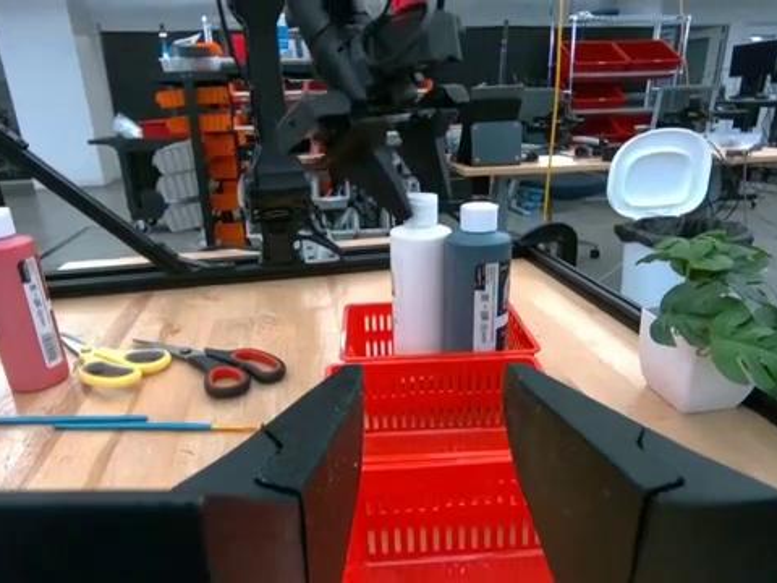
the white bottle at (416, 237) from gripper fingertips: 28.3 cm
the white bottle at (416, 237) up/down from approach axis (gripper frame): down by 4.0 cm
